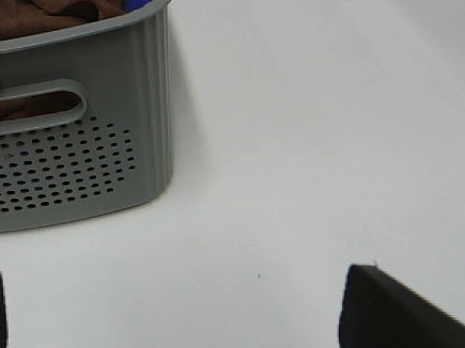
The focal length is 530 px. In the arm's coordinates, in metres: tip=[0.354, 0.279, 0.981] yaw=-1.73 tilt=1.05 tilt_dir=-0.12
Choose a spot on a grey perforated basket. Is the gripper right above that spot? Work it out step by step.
Grey perforated basket: pixel (96, 157)
Spot straight below the gripper: below the image
Gap right in the image ≈ -0.063 m
Gap up in the image ≈ 0.197 m
Image right, in the arm's axes = (cos(yaw), sin(yaw)) = (cos(-1.73), sin(-1.73)) = (-0.159, -0.987)
Image up, in the arm's axes = (-sin(yaw), cos(yaw)) = (0.987, -0.159)
Move = gap right × image right + gap up × image up = -0.063 × (-0.159, -0.987) + 0.197 × (0.987, -0.159) = (0.204, 0.031) m
Target = tip + move = (0.354, 0.279) + (0.204, 0.031) = (0.558, 0.310) m
Length of the move = √(0.204² + 0.031²) = 0.206 m
Lined up (within 0.02 m)? 0.206 ≥ 0.02, so no
